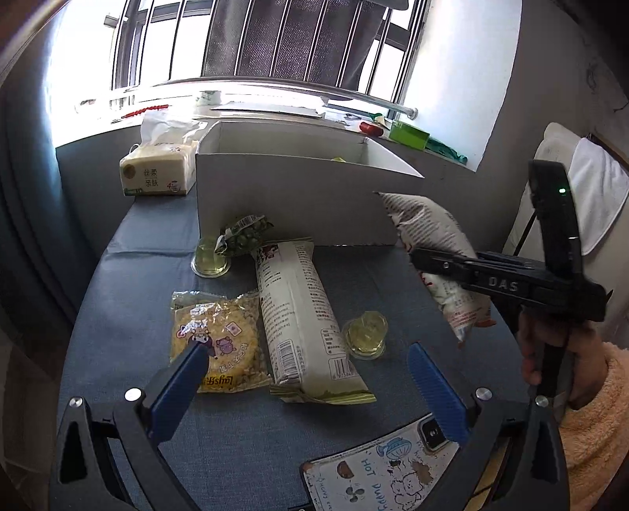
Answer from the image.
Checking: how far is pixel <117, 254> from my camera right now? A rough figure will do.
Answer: 9 in.
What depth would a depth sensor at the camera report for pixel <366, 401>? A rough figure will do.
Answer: 6 in.
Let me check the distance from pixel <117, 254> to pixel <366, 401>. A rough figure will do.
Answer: 12 in.
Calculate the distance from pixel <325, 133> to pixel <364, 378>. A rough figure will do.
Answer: 16 in.
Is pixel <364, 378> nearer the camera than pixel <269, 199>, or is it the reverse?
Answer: Pixel <364, 378>.
